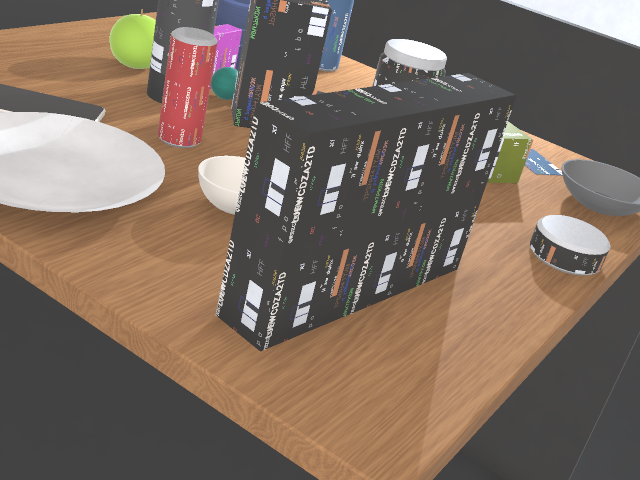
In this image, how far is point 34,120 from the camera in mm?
969

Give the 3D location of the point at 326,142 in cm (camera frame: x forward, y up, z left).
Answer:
(64.5, 7.3, -0.5)

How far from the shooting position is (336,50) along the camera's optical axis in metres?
1.404

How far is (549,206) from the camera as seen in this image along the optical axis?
3.696 ft

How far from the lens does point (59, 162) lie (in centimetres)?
92.8

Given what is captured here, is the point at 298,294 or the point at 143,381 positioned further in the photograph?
the point at 143,381

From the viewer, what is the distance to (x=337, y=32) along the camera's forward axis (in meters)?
1.387

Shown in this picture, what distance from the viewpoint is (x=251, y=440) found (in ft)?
5.671

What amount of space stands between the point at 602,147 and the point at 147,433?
99.8 centimetres

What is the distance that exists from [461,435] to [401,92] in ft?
0.967

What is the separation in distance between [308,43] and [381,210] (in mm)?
413

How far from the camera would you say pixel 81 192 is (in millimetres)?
881

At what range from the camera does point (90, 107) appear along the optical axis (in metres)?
1.063

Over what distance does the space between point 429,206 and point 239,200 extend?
201 millimetres

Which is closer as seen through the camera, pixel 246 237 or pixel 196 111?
pixel 246 237

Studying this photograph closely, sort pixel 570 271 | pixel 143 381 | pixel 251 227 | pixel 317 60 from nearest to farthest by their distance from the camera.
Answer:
1. pixel 251 227
2. pixel 570 271
3. pixel 317 60
4. pixel 143 381

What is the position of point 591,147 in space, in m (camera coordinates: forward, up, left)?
(1.490, 0.159, -0.467)
